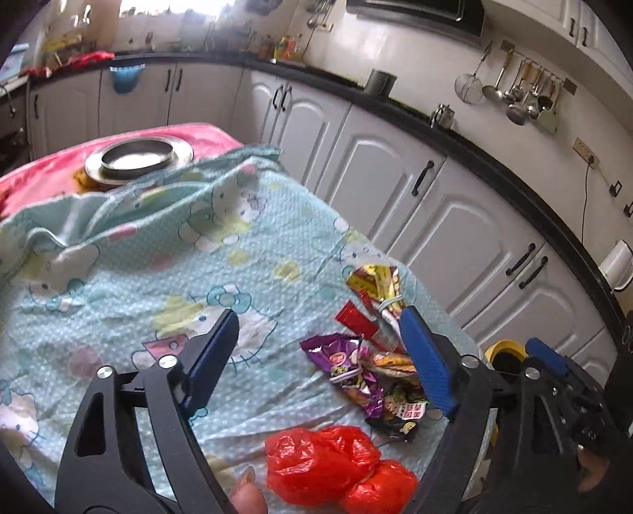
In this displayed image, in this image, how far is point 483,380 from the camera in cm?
5.8

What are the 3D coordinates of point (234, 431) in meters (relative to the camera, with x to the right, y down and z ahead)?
(-0.056, 0.124, 0.128)

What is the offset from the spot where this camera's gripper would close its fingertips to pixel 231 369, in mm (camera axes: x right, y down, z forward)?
(-65, 55, 32)

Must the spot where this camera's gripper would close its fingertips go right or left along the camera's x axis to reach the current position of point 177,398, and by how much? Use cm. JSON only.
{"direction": "left", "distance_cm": 4.2}

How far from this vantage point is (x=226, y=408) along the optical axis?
139mm

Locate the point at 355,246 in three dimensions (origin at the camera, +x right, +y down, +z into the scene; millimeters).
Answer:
(52, -6, 325)

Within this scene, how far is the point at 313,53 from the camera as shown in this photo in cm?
136.9

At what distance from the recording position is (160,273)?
0.195m

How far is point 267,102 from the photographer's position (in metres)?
1.056

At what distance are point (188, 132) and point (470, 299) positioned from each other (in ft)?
3.017

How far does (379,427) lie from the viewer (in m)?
0.153

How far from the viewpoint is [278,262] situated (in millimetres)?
262

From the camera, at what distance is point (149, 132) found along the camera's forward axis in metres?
0.394

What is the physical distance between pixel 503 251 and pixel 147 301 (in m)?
0.793

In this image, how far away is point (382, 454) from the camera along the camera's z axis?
0.143m

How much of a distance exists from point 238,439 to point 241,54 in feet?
6.050

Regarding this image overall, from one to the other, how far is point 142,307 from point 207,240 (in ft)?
0.344

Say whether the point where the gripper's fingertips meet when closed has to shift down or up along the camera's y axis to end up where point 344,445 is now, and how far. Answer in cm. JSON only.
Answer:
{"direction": "down", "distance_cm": 8.6}

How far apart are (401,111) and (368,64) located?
34.14 inches

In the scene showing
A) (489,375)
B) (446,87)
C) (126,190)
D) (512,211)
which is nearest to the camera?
(489,375)

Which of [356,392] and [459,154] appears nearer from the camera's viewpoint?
[356,392]

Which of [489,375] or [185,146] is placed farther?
[185,146]

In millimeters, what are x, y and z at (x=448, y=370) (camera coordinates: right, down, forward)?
(45, 41, 68)

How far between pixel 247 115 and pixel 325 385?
4.578 ft

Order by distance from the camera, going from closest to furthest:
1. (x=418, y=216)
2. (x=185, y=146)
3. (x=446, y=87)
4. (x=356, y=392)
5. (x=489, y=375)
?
1. (x=489, y=375)
2. (x=356, y=392)
3. (x=185, y=146)
4. (x=418, y=216)
5. (x=446, y=87)

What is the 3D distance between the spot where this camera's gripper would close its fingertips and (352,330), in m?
0.097
